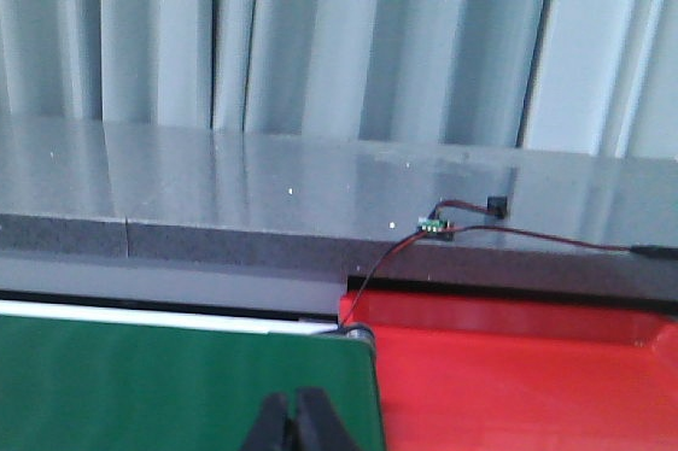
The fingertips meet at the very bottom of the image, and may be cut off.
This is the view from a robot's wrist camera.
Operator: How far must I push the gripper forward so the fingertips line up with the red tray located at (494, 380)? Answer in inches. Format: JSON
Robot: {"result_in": 14}
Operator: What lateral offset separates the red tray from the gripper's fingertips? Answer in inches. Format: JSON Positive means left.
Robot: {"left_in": -7}
